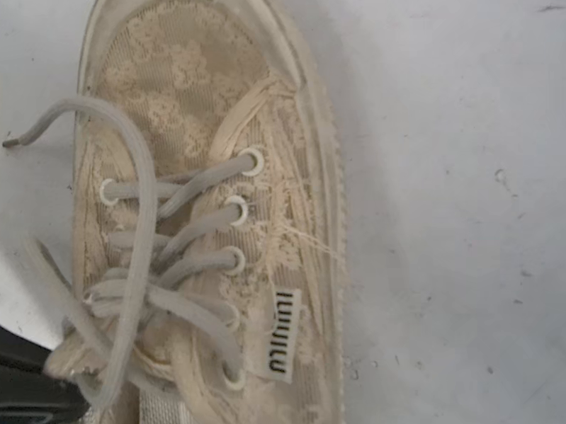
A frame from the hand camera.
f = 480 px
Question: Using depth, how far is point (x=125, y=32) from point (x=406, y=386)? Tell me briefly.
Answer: Straight-line distance, point (x=125, y=32) to point (x=406, y=386): 15.7 centimetres.

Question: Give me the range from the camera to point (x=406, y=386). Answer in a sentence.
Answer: Point (x=406, y=386) has a depth from the camera of 18.8 centimetres.

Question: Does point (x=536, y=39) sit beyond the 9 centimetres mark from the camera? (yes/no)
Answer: Yes

